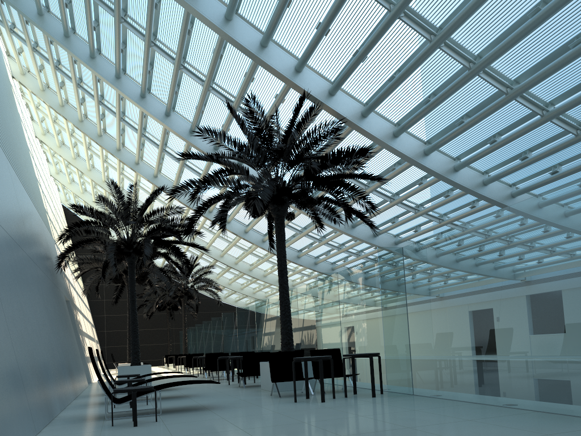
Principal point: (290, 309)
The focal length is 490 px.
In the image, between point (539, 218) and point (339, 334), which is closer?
point (539, 218)

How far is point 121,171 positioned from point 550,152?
66.6 feet

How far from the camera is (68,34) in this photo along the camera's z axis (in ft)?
51.9

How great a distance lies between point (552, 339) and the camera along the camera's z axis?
19.3 ft

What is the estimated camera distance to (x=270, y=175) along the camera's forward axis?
37.3 feet

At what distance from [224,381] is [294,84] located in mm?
8663

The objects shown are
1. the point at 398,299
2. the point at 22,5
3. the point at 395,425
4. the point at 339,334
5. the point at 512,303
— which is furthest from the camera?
the point at 22,5

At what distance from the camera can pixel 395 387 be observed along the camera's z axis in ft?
28.3

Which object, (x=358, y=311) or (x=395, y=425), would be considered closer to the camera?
(x=395, y=425)

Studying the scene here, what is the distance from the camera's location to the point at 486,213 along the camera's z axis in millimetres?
15766

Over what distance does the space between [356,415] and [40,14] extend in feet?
54.4

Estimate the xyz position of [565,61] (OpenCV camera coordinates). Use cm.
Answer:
(484, -437, 868)

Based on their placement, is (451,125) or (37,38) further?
(37,38)

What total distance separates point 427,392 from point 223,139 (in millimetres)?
6807

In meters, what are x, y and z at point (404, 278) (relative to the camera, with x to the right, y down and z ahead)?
(2.05, -0.57, 8.88)

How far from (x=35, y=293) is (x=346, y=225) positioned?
1159 centimetres

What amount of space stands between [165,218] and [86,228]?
8.47 feet

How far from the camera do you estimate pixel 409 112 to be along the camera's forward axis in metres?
12.0

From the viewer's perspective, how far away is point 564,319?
572 cm

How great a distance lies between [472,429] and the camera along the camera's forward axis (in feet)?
17.1

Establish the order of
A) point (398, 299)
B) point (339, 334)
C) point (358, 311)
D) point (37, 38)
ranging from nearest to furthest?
1. point (398, 299)
2. point (358, 311)
3. point (339, 334)
4. point (37, 38)

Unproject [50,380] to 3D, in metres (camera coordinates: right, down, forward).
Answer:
(-4.34, 1.28, 8.96)

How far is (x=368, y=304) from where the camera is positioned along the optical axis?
10.2m
